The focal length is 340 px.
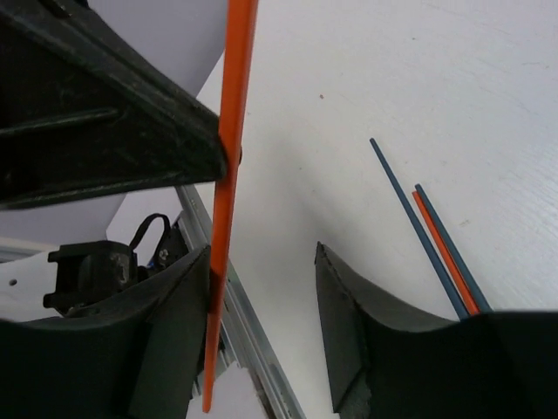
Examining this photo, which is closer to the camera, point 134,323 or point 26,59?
point 134,323

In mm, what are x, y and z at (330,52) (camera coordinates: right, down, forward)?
(55, -176, 369)

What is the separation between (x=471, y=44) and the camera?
0.262 m

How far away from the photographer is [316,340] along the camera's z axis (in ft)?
0.971

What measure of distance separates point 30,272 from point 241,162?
0.824 feet

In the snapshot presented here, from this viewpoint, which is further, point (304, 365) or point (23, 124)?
point (304, 365)

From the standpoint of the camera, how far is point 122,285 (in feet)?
1.141

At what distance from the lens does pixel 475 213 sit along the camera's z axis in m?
0.233

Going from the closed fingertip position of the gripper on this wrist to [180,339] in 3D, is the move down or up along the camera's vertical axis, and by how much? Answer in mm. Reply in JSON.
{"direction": "down", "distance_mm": 18}

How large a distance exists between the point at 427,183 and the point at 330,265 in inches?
7.04

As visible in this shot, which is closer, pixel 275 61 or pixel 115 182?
pixel 115 182

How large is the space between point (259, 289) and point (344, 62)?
0.824 feet

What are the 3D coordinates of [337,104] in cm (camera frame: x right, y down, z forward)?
(5.9, -11.1, 34.3)

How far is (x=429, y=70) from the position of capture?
28.2 centimetres

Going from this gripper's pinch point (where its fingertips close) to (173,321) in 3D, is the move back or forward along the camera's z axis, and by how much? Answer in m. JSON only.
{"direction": "back", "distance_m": 0.060}

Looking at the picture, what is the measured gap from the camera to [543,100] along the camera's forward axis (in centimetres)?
22.0

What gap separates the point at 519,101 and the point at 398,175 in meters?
0.094

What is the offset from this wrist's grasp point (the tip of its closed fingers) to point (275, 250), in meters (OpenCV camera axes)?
(0.002, 0.021, 0.207)

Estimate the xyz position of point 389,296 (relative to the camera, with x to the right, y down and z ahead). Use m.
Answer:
(0.029, 0.022, 0.091)

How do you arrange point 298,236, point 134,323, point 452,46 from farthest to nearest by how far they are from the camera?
point 298,236 → point 452,46 → point 134,323

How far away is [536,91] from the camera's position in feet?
0.735

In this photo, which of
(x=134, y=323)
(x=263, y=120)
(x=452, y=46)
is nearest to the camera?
(x=134, y=323)

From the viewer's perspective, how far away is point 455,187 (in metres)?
0.246

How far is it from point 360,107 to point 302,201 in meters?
0.105

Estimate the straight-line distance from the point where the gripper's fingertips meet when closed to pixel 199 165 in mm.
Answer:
59

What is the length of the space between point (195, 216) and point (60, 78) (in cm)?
39.2

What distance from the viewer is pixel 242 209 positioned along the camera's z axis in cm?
40.9
